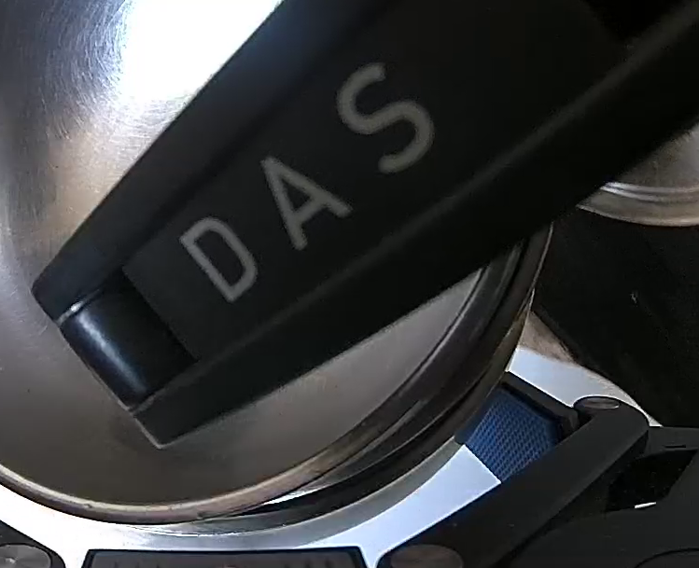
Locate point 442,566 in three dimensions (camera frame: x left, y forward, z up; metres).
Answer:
(-0.010, 0.066, -0.028)

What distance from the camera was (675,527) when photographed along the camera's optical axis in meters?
0.068

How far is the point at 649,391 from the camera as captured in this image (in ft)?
0.787

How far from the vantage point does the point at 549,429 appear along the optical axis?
103 millimetres

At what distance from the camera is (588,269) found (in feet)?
0.903

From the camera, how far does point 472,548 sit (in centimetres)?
6.9

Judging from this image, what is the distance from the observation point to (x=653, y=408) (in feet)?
0.772

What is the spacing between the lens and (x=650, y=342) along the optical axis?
25.2 centimetres

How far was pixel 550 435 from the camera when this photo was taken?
4.03 inches

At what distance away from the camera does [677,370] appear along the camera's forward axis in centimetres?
24.4
